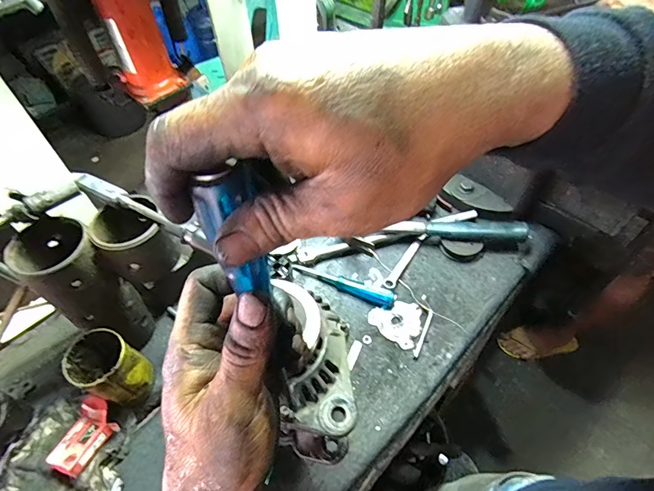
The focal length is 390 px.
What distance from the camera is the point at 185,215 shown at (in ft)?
0.56

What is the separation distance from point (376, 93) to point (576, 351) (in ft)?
5.39

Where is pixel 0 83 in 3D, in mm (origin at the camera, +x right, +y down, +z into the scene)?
(-477, -236, 566)

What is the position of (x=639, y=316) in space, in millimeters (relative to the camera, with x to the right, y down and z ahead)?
(1180, 268, 1465)

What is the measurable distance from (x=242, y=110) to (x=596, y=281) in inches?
70.17

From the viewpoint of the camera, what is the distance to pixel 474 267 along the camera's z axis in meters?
0.70

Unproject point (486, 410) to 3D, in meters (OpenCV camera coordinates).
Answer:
(0.536, 0.552, 1.299)

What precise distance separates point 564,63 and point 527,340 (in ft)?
4.96

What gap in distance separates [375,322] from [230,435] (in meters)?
0.48

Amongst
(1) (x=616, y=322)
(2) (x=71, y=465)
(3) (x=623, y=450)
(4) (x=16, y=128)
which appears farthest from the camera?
(1) (x=616, y=322)

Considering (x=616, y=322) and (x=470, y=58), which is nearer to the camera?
(x=470, y=58)

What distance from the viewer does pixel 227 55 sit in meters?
1.13

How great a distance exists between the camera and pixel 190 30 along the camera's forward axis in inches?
95.65

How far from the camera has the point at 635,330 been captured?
1.45 metres

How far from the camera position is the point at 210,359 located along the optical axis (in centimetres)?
21.3

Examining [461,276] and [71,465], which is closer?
[71,465]

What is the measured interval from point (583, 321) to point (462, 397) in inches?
23.52

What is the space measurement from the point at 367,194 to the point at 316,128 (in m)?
0.03

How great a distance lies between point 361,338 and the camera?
0.63 m

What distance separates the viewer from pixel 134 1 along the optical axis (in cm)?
72.5

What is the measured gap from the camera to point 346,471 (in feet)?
1.71

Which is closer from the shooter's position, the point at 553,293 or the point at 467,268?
the point at 467,268

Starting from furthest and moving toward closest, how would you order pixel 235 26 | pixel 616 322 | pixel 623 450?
pixel 616 322
pixel 623 450
pixel 235 26
